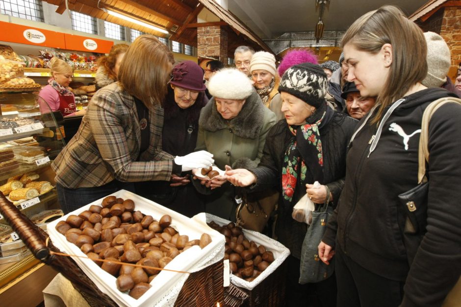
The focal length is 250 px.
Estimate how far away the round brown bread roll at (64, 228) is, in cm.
112.2
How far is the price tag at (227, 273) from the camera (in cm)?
132.2
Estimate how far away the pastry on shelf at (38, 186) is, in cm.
204.3
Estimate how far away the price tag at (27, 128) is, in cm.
184.4
